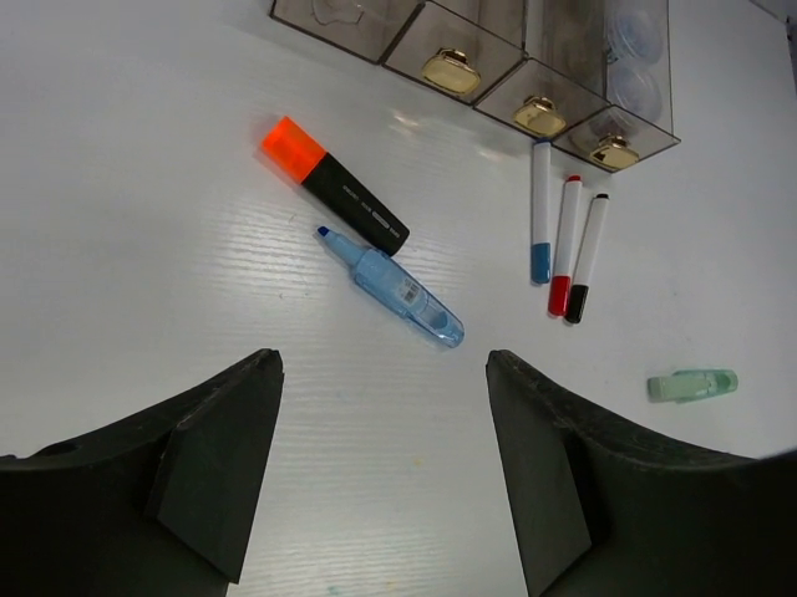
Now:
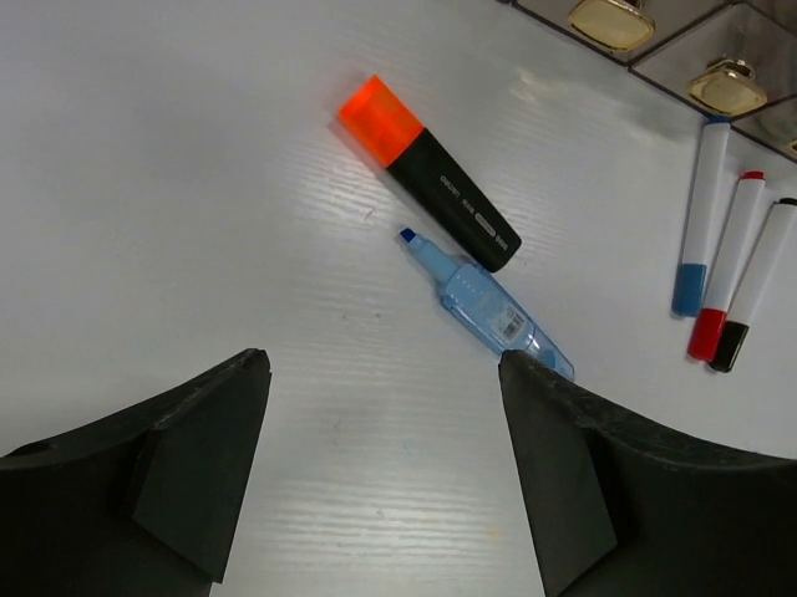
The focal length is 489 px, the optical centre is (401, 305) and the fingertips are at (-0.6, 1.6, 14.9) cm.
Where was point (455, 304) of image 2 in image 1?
[365, 279]
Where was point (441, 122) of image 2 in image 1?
[338, 148]
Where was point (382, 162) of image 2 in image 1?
[297, 179]
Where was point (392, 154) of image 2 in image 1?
[304, 173]
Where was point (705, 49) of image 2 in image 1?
[520, 91]
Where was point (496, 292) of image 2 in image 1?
[395, 269]
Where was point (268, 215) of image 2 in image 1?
[212, 222]
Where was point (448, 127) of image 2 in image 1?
[345, 152]
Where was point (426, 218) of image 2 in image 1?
[335, 219]
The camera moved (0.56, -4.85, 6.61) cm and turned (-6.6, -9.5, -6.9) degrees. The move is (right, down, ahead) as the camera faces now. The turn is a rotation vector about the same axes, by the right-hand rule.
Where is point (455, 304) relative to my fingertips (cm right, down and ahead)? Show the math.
Same point in image 1: (365, 279)
Lens distortion: small
Without the rotation = (365, 279) rotated by (6.6, 9.5, 6.9) degrees = (453, 223)
Parallax in y = 223 - 304 = -81 px
Pixels from centre = 223 - 305 = -82 px
Depth = (focal length × move down - pixels from centre × move ahead) / parallax = (489 × (-4.85) - (-82) × 6.61) / (-81) = (-2371.65 - (-542.02)) / (-81) = -1829.63 / (-81) = 22.6 cm
Right of the camera = (x - centre x) × depth / focal length = (455 - 401) × 22.6 / 489 = 2.5 cm
Down from the camera = (y - centre y) × depth / focal length = (304 - 305) × 22.6 / 489 = 0.0 cm
Offset = (right, down, depth) - fingertips = (2.5, 0.0, 22.6) - (-0.6, 1.6, 14.9) = (3.1, -1.6, 7.7) cm
Between the fingers? no
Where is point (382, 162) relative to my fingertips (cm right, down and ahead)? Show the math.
Same point in image 1: (297, 179)
Lens distortion: small
Without the rotation = (297, 179) rotated by (6.6, 9.5, 6.9) degrees = (397, 113)
Parallax in y = 113 - 162 = -49 px
Pixels from centre = 113 - 305 = -192 px
Depth = (focal length × move down - pixels from centre × move ahead) / parallax = (489 × (-4.85) - (-192) × 6.61) / (-49) = (-2371.65 - (-1269.12)) / (-49) = -1102.53 / (-49) = 22.5 cm
Right of the camera = (x - centre x) × depth / focal length = (382 - 401) × 22.5 / 489 = -0.9 cm
Down from the camera = (y - centre y) × depth / focal length = (162 - 305) × 22.5 / 489 = -6.6 cm
Offset = (right, down, depth) - fingertips = (-0.9, -6.6, 22.5) - (-0.6, 1.6, 14.9) = (-0.3, -8.2, 7.6) cm
Between the fingers? no
